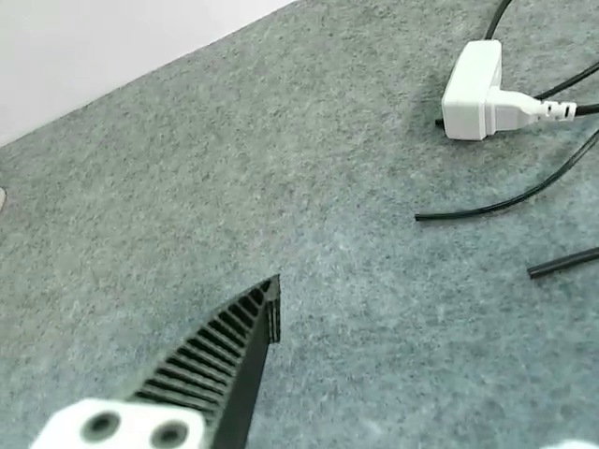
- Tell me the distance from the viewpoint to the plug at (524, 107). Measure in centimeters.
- approximately 20.0 centimeters
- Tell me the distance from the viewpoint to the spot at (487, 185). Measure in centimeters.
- approximately 21.8 centimeters
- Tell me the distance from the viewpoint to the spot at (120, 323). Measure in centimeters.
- approximately 27.6 centimeters
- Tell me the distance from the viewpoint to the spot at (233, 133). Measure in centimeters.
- approximately 31.5 centimeters
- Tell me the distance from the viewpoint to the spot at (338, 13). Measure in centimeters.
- approximately 33.0 centimeters
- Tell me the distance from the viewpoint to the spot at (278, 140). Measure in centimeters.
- approximately 29.3 centimeters
